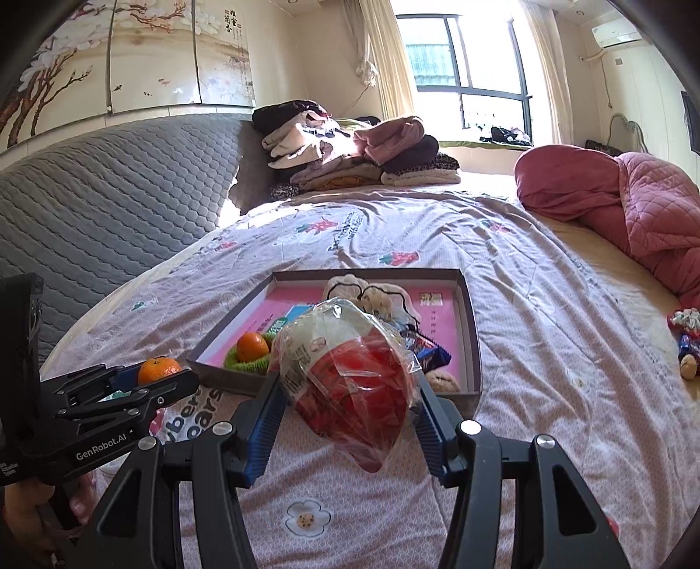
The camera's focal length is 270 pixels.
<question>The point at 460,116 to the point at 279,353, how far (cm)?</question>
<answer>365.3 cm</answer>
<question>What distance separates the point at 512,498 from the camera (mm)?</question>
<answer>122 mm</answer>
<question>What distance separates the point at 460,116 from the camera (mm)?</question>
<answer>2495 mm</answer>
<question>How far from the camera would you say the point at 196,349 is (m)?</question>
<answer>0.282 m</answer>
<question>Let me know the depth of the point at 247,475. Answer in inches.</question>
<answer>2.5 in</answer>
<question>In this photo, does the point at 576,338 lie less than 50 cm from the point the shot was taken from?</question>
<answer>yes</answer>
